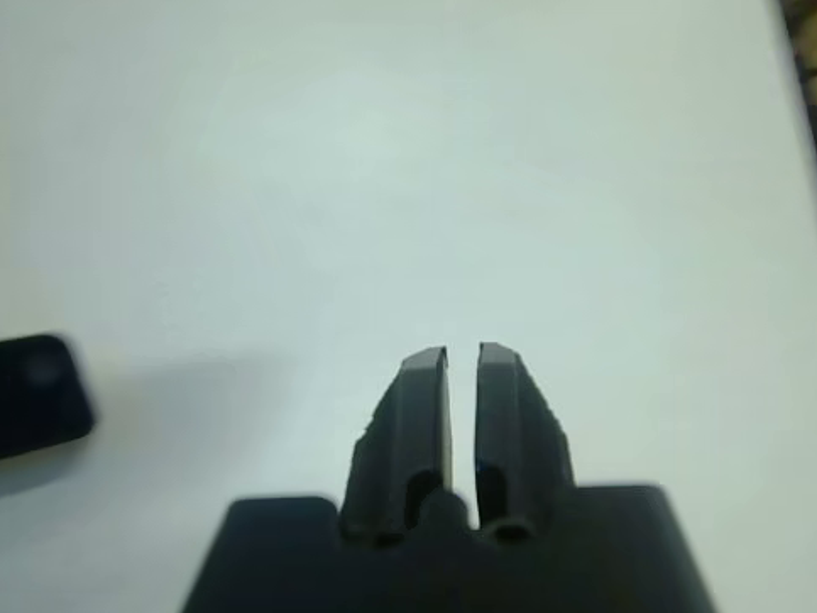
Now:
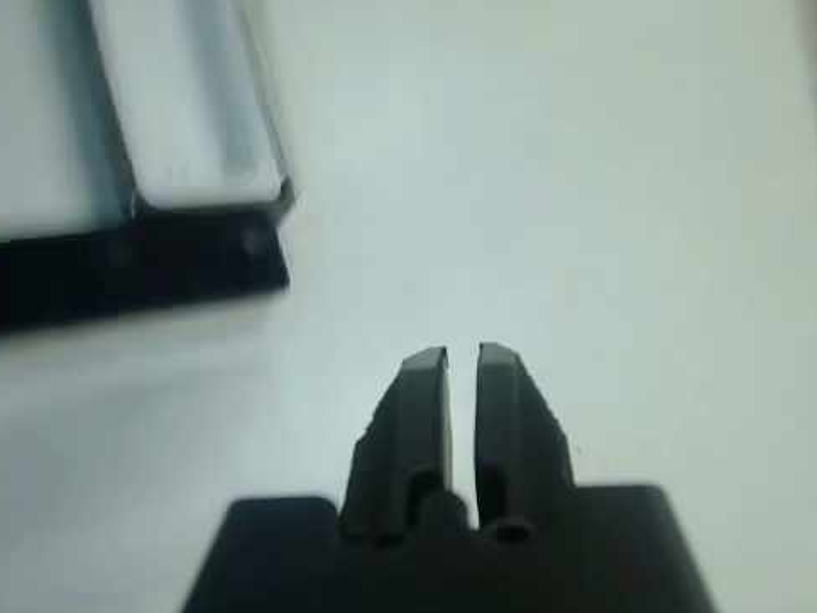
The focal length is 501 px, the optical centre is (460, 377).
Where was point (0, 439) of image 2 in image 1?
out of view
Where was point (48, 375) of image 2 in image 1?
out of view
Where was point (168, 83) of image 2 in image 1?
out of view
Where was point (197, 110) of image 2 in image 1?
out of view
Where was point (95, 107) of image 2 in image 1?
out of view
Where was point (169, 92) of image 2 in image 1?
out of view
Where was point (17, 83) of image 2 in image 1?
out of view
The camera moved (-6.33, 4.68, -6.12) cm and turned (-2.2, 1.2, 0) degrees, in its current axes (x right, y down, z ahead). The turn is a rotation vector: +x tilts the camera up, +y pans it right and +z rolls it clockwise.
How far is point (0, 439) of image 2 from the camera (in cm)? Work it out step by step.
In image 1: out of view, so can't triangulate
Estimated depth ≈ 13.4 cm
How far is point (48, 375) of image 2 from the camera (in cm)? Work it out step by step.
In image 1: out of view, so can't triangulate
Estimated depth ≈ 14.2 cm
